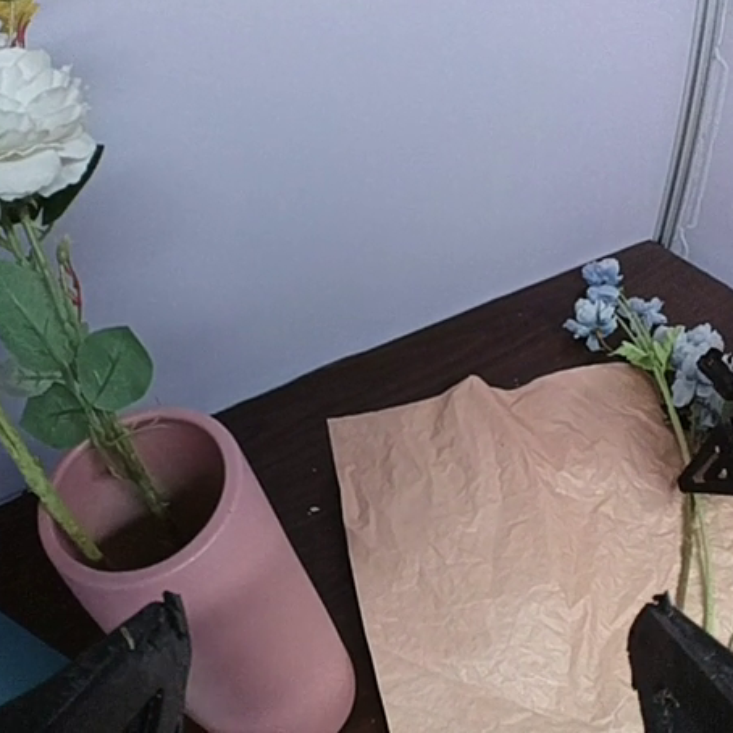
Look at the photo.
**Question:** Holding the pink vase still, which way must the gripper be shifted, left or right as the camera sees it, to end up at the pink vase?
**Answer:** left

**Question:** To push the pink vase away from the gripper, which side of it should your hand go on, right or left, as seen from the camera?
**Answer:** right

